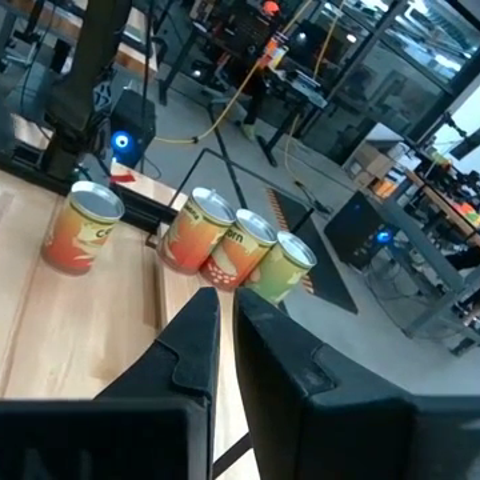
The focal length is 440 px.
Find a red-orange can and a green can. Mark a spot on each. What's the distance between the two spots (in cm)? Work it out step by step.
Red-orange can: at (247, 240), depth: about 56.6 cm
Green can: at (290, 260), depth: about 58.2 cm
Gap in the image plane: about 6.4 cm
Depth gap = 58.2 - 56.6 = 1.6 cm
Total distance = sqrt(gap in the image plane^2 + depth gap^2) = sqrt(6.4^2 + 1.6^2) = 6.6 cm
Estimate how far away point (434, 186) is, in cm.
340.7
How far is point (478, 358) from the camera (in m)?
3.378
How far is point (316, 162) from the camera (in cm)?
508.8
